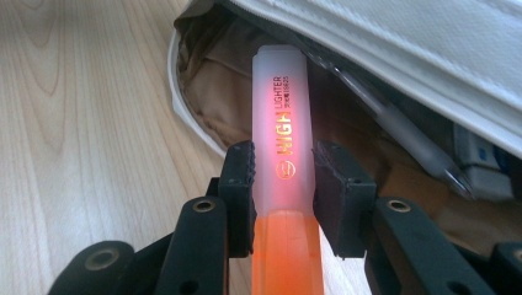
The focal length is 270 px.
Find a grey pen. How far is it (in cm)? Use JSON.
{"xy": [426, 153], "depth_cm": 12.5}
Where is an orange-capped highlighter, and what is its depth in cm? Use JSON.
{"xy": [287, 271], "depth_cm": 8.0}
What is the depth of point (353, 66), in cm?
13.7
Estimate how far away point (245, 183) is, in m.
0.07
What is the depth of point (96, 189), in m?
0.14
